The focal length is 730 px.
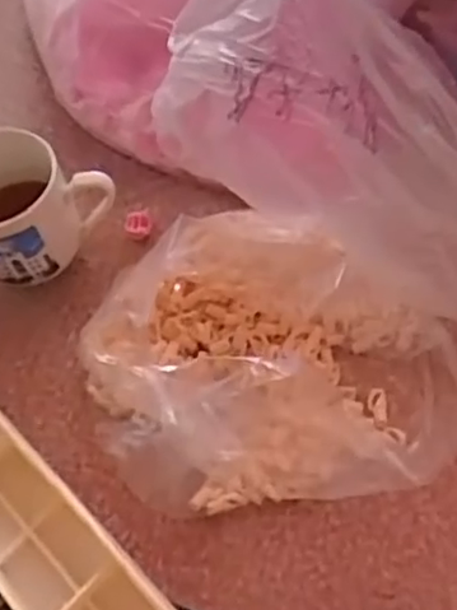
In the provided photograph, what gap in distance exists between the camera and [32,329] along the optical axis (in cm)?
51.2

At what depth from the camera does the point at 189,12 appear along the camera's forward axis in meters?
0.471

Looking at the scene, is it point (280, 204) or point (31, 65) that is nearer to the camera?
point (280, 204)

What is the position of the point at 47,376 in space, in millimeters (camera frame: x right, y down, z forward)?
(-117, 46, 497)

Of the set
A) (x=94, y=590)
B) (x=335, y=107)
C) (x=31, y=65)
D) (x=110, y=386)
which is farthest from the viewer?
(x=31, y=65)

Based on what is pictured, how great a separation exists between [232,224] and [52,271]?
0.128 metres

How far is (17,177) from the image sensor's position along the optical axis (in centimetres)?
50.1

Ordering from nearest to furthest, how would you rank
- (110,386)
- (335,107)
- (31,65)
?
(335,107) → (110,386) → (31,65)

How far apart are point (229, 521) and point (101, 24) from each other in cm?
35.8

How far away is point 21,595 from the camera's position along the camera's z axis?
1.180 ft

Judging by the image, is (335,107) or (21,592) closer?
(21,592)

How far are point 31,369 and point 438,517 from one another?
274 mm

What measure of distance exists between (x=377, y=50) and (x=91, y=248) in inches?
9.63

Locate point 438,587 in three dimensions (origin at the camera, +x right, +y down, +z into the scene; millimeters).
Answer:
(117, 156, 410)

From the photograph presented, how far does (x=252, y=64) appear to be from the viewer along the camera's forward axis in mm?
405

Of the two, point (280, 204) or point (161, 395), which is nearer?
point (161, 395)

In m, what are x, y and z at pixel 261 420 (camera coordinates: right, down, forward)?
(0.021, 0.069, 0.447)

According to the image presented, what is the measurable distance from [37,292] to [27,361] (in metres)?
0.051

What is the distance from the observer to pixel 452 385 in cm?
46.4

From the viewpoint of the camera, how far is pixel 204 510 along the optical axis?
432 mm

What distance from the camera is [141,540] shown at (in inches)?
17.33

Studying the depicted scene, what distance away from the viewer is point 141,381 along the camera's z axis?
42.2cm

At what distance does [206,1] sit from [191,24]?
0.059 feet
